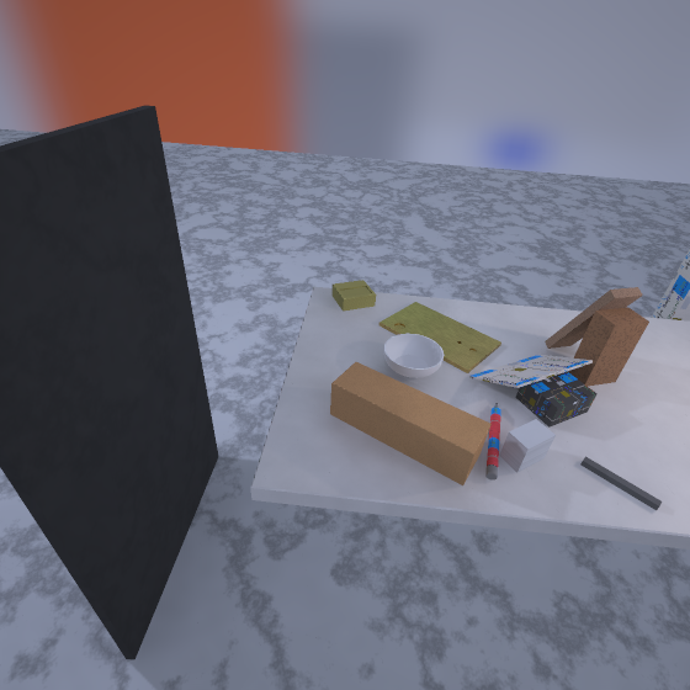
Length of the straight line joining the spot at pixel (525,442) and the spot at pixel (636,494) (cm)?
15.5 centimeters.
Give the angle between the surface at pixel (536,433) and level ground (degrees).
0 deg.
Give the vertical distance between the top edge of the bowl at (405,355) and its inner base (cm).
3.3 centimeters.
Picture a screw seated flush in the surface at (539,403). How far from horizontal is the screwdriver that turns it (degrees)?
1 deg.
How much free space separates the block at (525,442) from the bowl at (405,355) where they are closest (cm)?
16.4 centimeters.
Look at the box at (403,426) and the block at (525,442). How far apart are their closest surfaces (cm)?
2.8 centimeters.
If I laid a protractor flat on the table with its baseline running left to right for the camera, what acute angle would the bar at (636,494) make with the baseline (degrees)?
46 deg.
